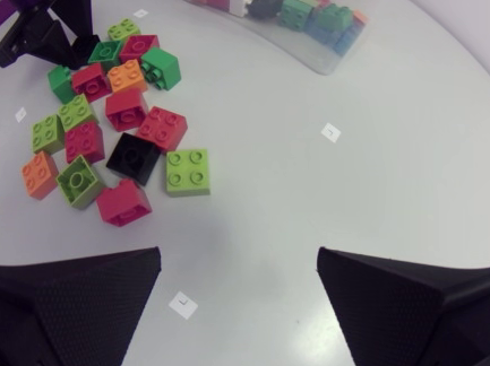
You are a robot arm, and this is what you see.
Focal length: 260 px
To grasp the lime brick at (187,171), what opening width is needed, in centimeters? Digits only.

3.2

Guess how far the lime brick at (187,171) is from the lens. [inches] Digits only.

7.3

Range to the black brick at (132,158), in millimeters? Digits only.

188

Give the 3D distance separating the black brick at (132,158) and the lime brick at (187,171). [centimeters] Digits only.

4.6

